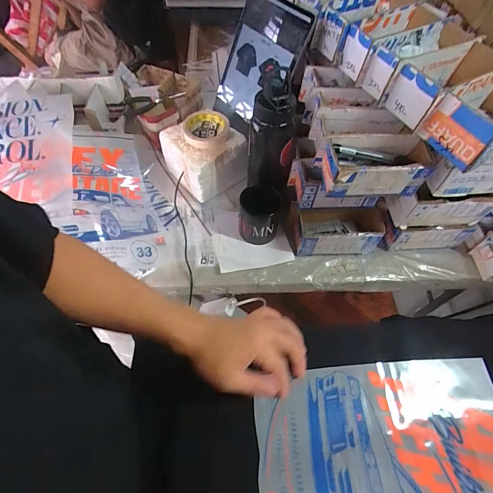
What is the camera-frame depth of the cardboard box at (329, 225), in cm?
63.7
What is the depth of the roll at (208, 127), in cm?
66.5
